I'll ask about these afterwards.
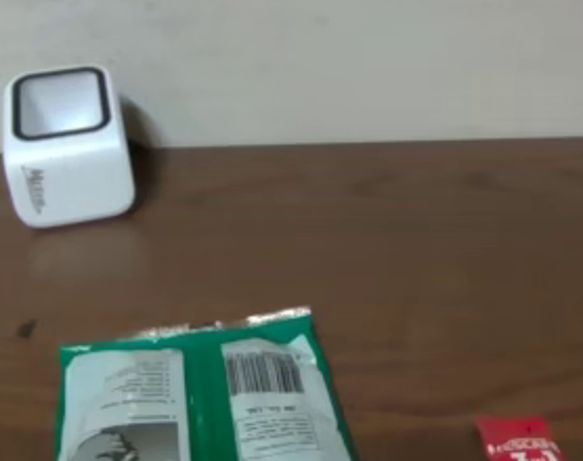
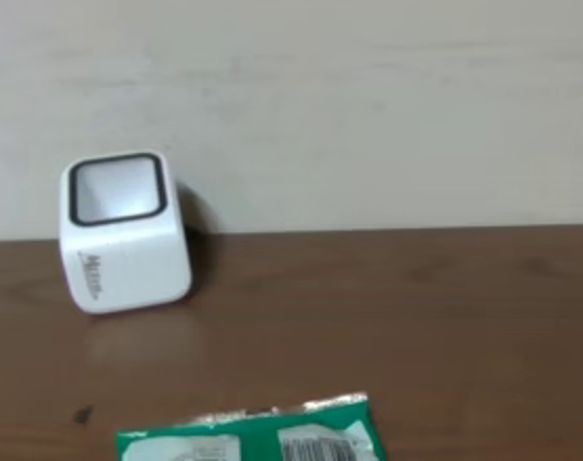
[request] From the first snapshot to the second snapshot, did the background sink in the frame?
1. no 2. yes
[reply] 2. yes
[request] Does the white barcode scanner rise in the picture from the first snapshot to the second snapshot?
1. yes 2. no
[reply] 2. no
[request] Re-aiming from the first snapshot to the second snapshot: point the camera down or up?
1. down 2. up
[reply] 2. up
